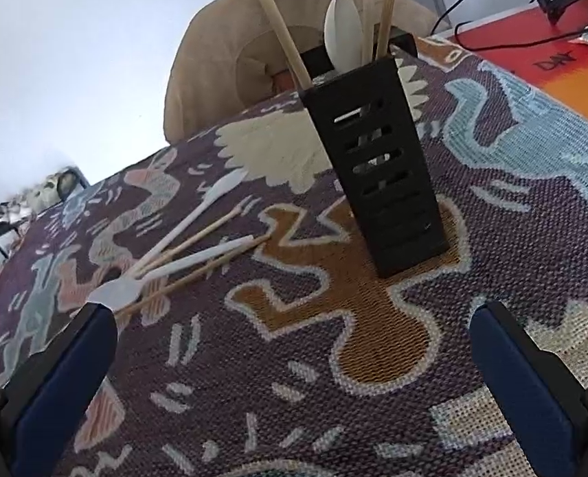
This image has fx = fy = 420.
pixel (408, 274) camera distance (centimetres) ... 23.8
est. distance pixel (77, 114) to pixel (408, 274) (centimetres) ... 192.1
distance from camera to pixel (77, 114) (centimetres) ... 172.2
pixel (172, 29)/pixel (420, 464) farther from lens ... pixel (172, 29)
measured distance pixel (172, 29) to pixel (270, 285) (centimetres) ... 162.0
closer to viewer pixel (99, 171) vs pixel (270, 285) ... pixel (270, 285)
